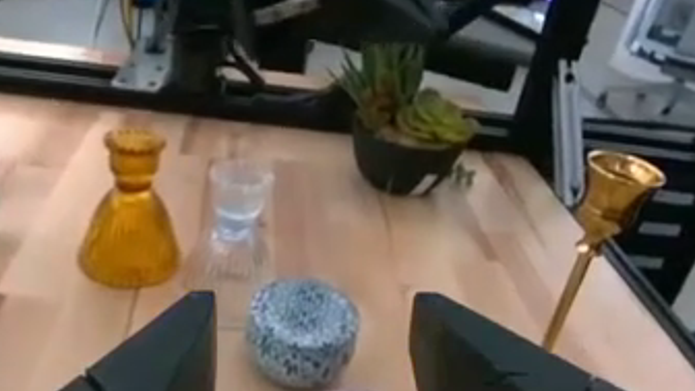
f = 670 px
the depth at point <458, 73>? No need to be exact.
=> ~87 centimeters
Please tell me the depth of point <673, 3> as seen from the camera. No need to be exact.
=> ~342 centimeters
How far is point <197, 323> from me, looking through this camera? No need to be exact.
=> ~9 centimeters
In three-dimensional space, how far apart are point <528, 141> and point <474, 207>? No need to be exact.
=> ~14 centimeters
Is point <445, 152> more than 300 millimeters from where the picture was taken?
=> yes
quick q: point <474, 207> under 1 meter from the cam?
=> yes
